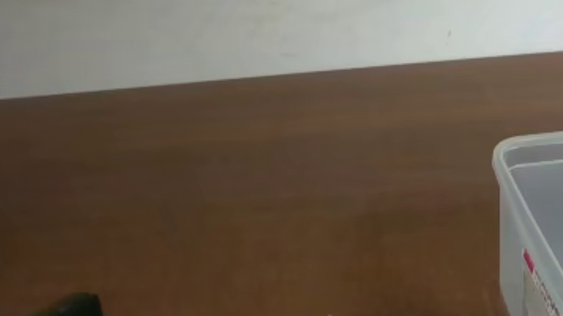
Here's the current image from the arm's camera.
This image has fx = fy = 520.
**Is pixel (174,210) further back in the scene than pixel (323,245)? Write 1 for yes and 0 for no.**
1

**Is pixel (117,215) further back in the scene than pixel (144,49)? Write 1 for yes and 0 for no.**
0

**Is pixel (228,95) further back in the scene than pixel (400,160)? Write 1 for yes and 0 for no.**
1

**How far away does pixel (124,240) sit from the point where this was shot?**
Approximately 40.5 centimetres.

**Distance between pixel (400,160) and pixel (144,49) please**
Approximately 34.9 centimetres.

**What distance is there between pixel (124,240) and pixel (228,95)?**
Approximately 24.7 centimetres.

